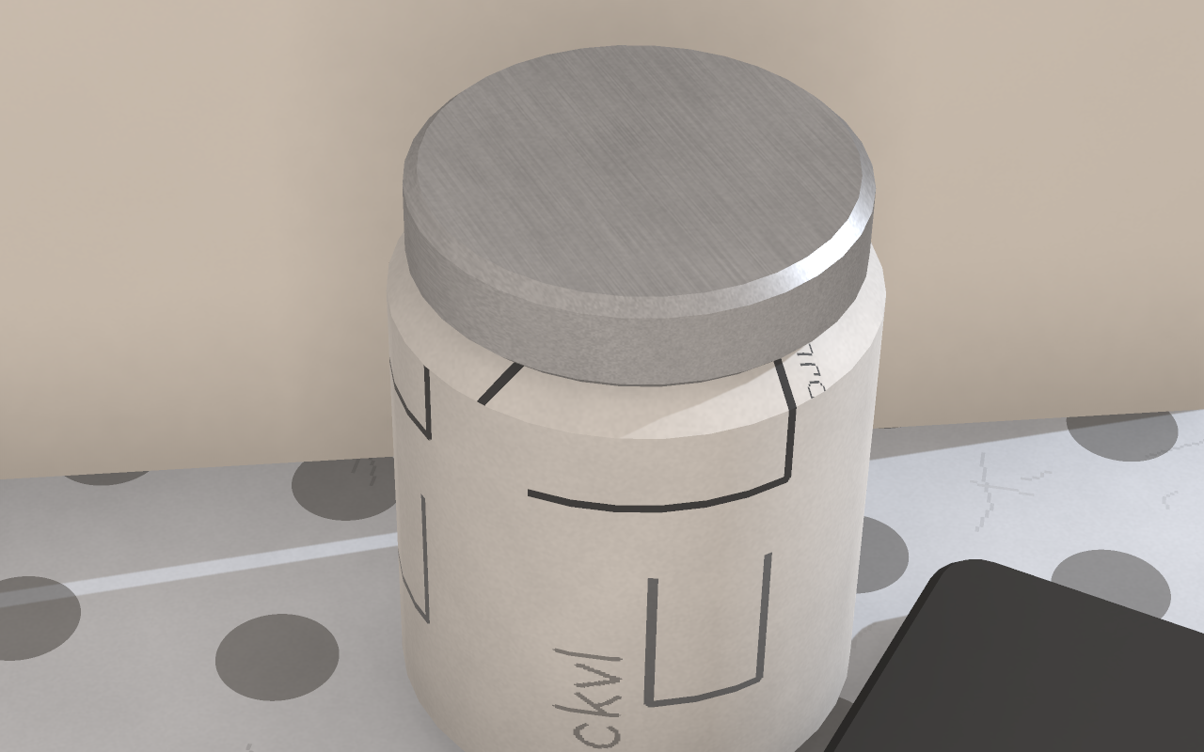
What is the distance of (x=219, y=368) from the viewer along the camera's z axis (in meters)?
0.455

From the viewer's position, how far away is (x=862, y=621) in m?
0.441

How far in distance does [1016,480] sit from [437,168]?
14.4 centimetres

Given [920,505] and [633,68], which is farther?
[920,505]

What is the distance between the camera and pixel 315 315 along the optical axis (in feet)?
1.478

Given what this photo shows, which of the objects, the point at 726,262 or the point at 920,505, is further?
the point at 920,505

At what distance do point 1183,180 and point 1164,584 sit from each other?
6.8 cm

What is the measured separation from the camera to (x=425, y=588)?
1.303 ft

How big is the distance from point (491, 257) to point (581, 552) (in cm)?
4.5

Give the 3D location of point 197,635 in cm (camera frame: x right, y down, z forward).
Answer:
(-6.6, 4.2, 43.6)

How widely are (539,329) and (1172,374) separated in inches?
6.60

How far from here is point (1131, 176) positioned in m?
0.450

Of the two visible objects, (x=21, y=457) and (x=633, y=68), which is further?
(x=21, y=457)

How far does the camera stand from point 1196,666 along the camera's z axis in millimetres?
417

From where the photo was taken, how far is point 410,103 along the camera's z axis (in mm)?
426

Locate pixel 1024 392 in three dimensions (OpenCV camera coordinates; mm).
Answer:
(75, 3, 478)

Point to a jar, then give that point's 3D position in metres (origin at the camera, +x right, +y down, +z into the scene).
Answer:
[632, 404], at (0.004, 0.004, 0.357)

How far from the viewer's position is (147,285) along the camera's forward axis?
1.453 ft
